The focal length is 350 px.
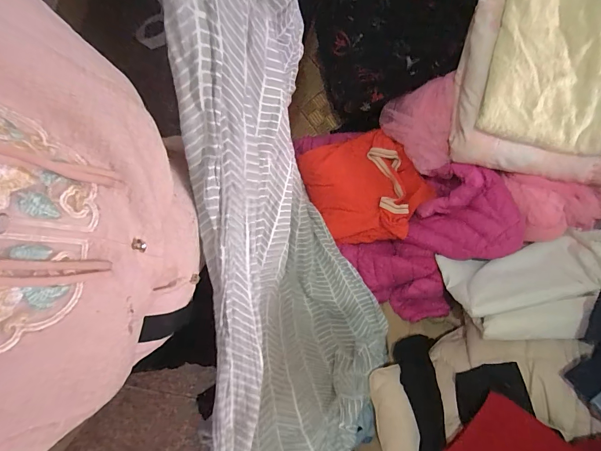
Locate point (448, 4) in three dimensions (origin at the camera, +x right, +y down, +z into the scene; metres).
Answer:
(0.295, -0.438, 0.667)

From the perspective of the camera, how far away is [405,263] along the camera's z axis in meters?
0.705

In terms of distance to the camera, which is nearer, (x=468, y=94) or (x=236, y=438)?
(x=236, y=438)

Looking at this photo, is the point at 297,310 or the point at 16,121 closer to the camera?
the point at 16,121

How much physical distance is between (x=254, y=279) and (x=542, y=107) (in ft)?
1.893

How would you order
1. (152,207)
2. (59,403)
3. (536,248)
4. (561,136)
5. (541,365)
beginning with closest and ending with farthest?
1. (59,403)
2. (152,207)
3. (541,365)
4. (561,136)
5. (536,248)

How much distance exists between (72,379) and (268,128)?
0.387 m

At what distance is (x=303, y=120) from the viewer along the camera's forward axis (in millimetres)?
917

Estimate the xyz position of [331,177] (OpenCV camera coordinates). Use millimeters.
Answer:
(71, -105, 768)

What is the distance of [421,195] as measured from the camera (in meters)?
0.738

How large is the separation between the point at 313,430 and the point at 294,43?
2.219 ft

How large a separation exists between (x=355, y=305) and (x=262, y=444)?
29.4 cm

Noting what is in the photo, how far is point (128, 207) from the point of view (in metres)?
0.276

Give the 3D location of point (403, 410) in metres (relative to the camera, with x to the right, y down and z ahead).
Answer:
(0.176, 0.312, 0.578)

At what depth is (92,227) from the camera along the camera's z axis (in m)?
0.250

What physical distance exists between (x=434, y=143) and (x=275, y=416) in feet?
1.953

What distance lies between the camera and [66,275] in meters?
0.231

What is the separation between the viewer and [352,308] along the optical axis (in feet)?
2.353

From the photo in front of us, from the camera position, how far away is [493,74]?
59.4cm

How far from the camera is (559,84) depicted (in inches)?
22.44

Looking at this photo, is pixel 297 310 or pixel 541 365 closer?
pixel 541 365

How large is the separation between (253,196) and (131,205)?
21.6 cm

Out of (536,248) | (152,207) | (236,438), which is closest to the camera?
(152,207)
